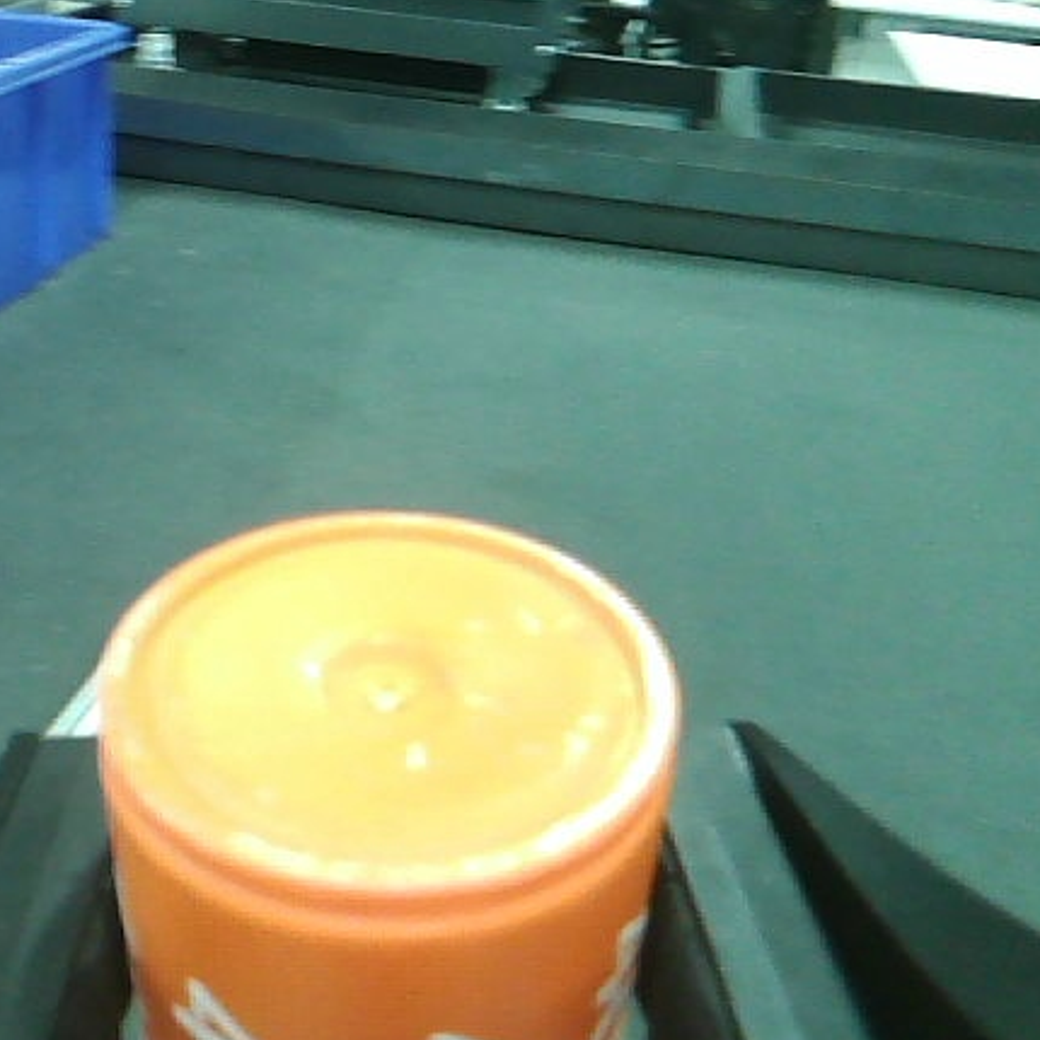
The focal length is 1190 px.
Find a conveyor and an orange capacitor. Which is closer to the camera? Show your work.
Conveyor: pixel (734, 472), depth ≈ 74.2 cm
Orange capacitor: pixel (388, 705), depth ≈ 9.1 cm
Compare the depths: 9.1 < 74.2
Answer: orange capacitor
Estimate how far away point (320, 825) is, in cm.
7.9
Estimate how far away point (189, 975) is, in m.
0.083
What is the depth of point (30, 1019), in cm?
9.3
